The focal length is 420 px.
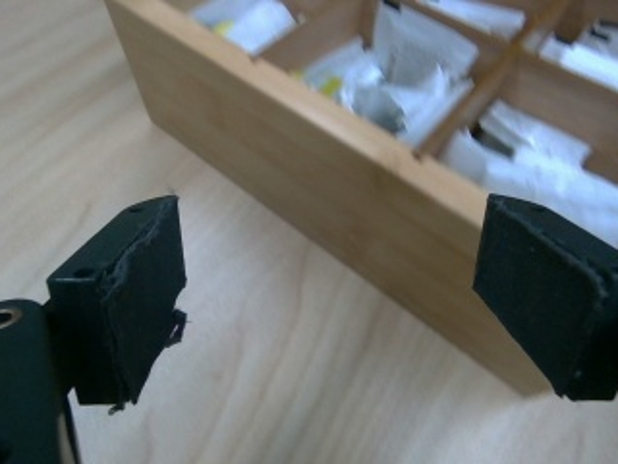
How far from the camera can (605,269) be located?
6.8 cm

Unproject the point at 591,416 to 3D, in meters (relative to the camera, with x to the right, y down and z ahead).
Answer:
(0.110, 0.072, 0.164)

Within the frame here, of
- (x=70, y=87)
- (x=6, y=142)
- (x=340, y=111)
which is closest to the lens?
(x=340, y=111)

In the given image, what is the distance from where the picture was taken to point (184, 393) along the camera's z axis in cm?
16.3

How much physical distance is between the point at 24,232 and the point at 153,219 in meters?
0.152

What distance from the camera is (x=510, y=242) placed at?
0.298ft

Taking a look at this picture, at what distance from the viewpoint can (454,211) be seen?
0.401ft

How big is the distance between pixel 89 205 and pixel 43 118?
73mm

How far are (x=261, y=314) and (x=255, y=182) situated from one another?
62 mm

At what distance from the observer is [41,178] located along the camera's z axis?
0.701 feet

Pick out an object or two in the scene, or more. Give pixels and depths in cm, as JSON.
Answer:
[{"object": "wooden box", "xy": [358, 184], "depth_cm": 14.5}]

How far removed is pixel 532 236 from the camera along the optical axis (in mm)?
84

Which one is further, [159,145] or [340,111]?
[159,145]

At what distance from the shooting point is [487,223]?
0.099 m

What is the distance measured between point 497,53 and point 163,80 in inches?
5.62

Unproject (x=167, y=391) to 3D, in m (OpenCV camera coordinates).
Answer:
(-0.056, 0.063, 0.163)

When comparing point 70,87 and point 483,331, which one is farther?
point 70,87

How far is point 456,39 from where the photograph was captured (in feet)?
0.546
